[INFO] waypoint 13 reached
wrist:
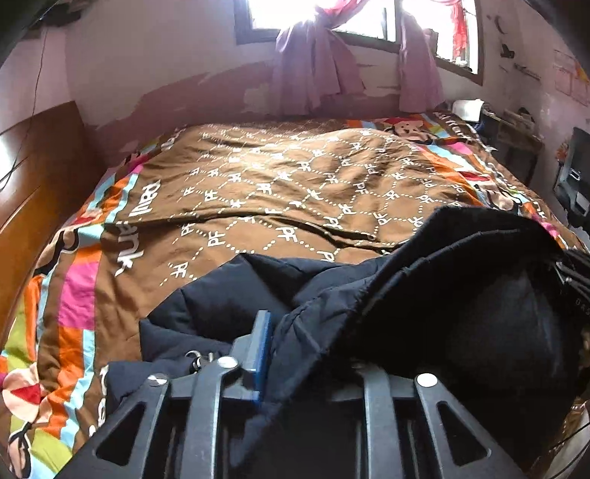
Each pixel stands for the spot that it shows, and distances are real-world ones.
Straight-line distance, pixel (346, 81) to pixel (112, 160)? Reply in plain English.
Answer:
It's about 133.2 centimeters.
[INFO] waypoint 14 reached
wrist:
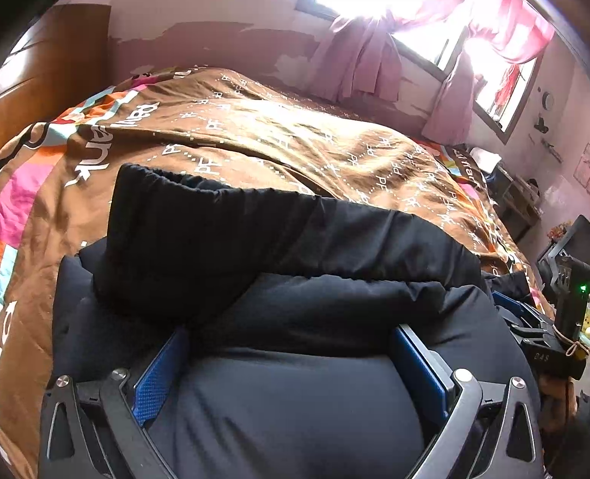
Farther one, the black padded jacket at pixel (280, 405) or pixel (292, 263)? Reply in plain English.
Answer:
Pixel (292, 263) is further away.
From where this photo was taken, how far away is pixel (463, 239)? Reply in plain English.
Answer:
The depth is 33.1 centimeters.
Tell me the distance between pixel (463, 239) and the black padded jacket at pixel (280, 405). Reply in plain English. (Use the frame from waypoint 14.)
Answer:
I'd say 40.0 centimeters.
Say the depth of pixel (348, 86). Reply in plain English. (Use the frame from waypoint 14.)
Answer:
It's roughly 88.3 centimeters from the lens.
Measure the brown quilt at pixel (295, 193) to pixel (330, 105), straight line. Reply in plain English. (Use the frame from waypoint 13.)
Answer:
The distance is about 88.1 centimeters.
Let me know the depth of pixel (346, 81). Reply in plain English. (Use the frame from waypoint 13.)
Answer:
99.4 centimeters from the camera.
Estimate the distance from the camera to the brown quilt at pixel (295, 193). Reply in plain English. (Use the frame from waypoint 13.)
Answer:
The brown quilt at pixel (295, 193) sits about 45.9 centimeters away.
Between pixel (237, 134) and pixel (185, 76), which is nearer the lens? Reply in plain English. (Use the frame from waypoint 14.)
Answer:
Pixel (237, 134).
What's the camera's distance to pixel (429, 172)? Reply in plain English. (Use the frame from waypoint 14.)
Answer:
48.4 centimeters, roughly.
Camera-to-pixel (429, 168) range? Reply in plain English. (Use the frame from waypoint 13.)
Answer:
Close to 50.5 centimeters.
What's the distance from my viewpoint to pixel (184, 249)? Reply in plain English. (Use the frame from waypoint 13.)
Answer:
The camera is 33.6 centimeters from pixel (184, 249).
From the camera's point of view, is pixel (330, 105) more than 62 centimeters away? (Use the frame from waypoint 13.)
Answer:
yes
